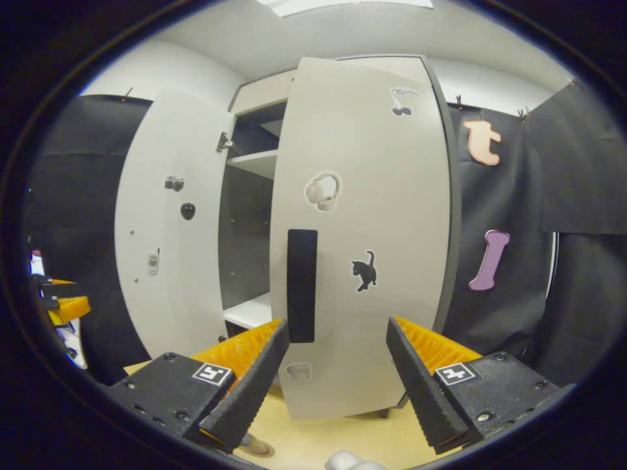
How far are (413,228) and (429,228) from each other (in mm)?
25

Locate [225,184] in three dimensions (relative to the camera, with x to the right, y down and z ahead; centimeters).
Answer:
(-22.7, -14.6, 49.0)

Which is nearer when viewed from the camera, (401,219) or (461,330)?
(401,219)

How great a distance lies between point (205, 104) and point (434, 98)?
490mm

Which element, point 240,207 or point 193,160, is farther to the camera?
point 240,207

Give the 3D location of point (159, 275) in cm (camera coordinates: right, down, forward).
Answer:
(-31.0, 8.6, 32.6)

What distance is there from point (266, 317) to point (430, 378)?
1.659 ft

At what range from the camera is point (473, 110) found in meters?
0.600

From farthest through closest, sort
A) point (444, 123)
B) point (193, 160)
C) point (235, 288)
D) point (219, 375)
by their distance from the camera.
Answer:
point (235, 288) → point (193, 160) → point (444, 123) → point (219, 375)

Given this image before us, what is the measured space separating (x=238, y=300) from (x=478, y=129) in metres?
1.208

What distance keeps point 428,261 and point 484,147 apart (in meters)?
0.804

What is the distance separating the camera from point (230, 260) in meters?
0.528

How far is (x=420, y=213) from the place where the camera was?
10.61 inches

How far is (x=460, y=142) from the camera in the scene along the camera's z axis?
0.648 m

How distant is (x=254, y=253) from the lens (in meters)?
0.621

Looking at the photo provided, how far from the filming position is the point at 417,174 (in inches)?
10.57

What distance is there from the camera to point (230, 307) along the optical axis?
527 millimetres

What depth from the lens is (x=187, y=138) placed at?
34.4 cm

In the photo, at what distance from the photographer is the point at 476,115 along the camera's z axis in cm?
59.6

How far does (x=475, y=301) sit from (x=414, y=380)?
850 millimetres

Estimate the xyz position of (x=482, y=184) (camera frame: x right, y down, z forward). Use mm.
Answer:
(669, -240, 614)

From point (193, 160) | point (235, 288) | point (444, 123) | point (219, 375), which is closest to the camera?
point (219, 375)
